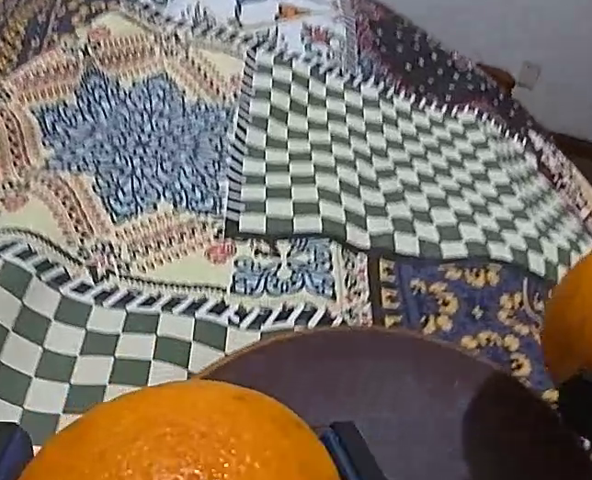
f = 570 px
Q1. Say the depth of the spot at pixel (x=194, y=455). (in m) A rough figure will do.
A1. The spot at pixel (x=194, y=455) sits about 0.08 m away.

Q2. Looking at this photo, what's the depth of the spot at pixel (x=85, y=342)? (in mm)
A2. Depth: 213 mm.

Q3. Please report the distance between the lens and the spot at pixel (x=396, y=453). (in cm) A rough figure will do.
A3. I'd say 20 cm.

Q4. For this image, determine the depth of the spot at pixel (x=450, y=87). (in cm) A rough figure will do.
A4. Depth: 50 cm.

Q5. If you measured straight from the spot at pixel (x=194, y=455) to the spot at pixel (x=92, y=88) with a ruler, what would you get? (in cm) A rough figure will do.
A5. Roughly 31 cm in a straight line.

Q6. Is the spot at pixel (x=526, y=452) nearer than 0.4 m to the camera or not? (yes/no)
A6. yes

